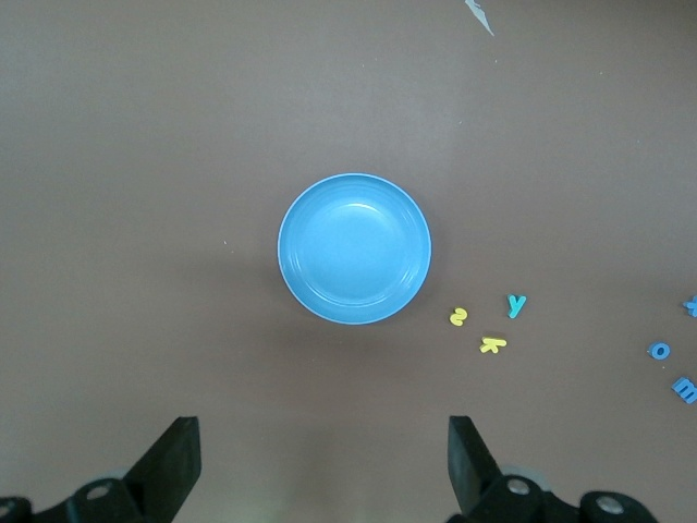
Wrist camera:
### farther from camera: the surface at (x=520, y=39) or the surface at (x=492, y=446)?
the surface at (x=492, y=446)

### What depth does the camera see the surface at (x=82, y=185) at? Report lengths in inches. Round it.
22 inches

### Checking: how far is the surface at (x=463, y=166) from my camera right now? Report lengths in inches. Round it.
22 inches

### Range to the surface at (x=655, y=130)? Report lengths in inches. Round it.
21 inches

